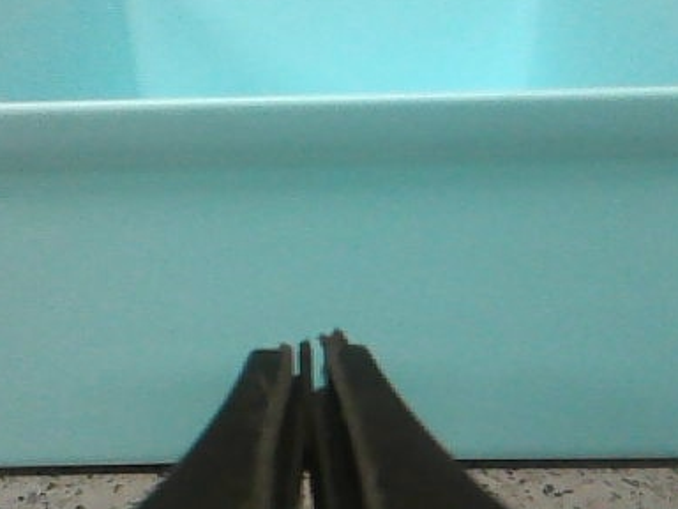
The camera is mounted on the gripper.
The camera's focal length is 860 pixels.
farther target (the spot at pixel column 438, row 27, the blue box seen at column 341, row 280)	the spot at pixel column 438, row 27
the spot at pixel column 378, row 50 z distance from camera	47.4 cm
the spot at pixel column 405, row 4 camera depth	46.3 cm
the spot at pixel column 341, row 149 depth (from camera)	17.8 cm
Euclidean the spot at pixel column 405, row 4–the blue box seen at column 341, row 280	30.4 cm
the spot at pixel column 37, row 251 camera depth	19.1 cm
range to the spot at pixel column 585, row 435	22.0 cm
